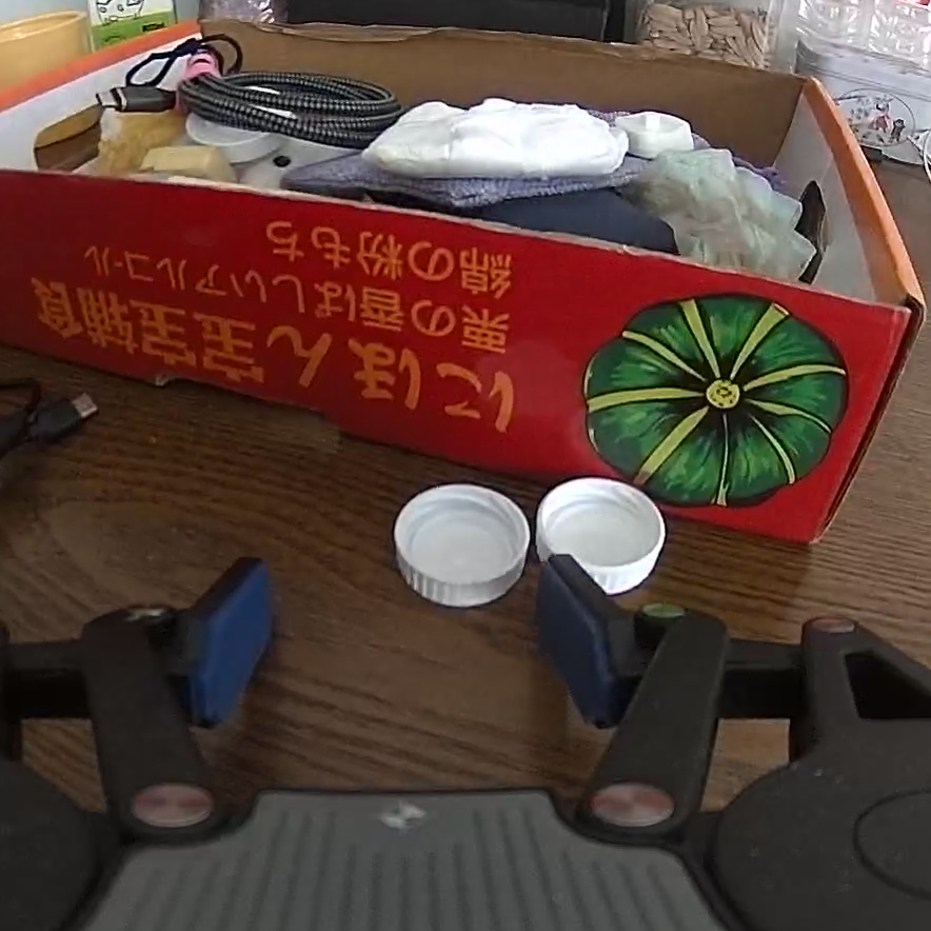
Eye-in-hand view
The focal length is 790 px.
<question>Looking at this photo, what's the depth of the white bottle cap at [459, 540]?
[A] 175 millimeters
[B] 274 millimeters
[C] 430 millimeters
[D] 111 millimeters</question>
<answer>[A] 175 millimeters</answer>
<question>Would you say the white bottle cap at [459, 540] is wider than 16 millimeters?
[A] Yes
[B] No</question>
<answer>[A] Yes</answer>
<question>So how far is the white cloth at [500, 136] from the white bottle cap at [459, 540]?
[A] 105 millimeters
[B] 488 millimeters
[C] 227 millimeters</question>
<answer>[A] 105 millimeters</answer>
